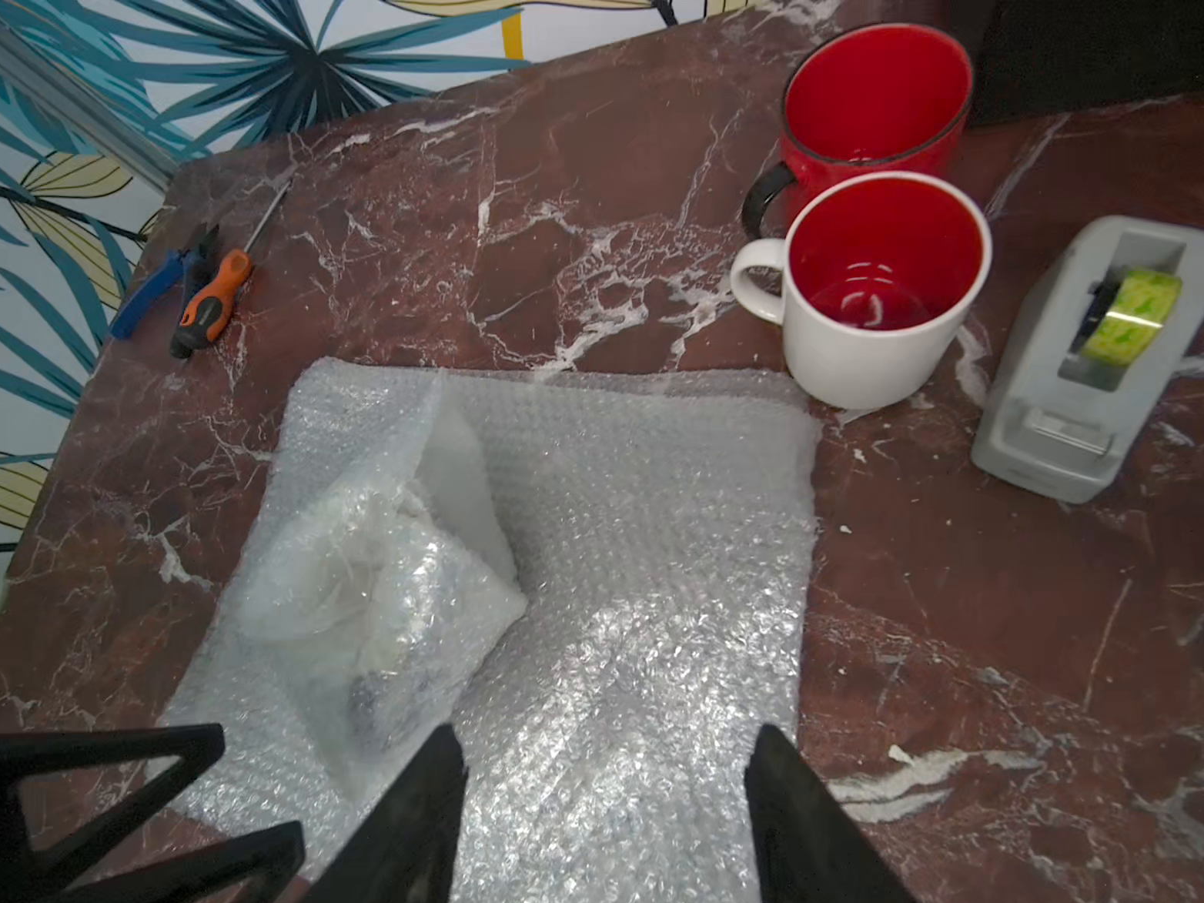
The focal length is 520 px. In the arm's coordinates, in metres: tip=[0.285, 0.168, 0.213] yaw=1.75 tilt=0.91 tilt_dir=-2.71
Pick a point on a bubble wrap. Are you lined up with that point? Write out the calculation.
Bubble wrap: at (651, 492)
Spot straight below the gripper: (718, 716)
Error right in the picture ~ -0.031 m
Error up in the picture ~ 0.116 m
Picture right, in the arm's axes = (cos(yaw), sin(yaw)) = (cos(1.75), sin(1.75)) = (-0.178, 0.984)
Picture up, in the arm's axes = (-sin(yaw), cos(yaw)) = (-0.984, -0.178)
Move = error right * picture right + error up * picture up = -0.031 * (-0.178, 0.984) + 0.116 * (-0.984, -0.178) = (-0.109, -0.051) m
New position = tip + move = (0.285, 0.168) + (-0.109, -0.051) = (0.176, 0.117) m
Length of the move = sqrt((-0.109)**2 + (-0.051)**2) = 0.120 m
Lined up (within 0.02 m)? 0.120 >= 0.02, so no
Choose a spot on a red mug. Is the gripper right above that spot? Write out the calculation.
Red mug: at (877, 94)
Spot straight below the gripper: (718, 716)
Error right in the picture ~ 0.120 m
Error up in the picture ~ 0.304 m
Picture right, in the arm's axes = (cos(yaw), sin(yaw)) = (cos(1.75), sin(1.75)) = (-0.178, 0.984)
Picture up, in the arm's axes = (-sin(yaw), cos(yaw)) = (-0.984, -0.178)
Move = error right * picture right + error up * picture up = 0.120 * (-0.178, 0.984) + 0.304 * (-0.984, -0.178) = (-0.320, 0.064) m
New position = tip + move = (0.285, 0.168) + (-0.320, 0.064) = (-0.035, 0.232) m
Length of the move = sqrt((-0.320)**2 + 0.064**2) = 0.326 m
Lined up (within 0.02 m)? 0.326 >= 0.02, so no
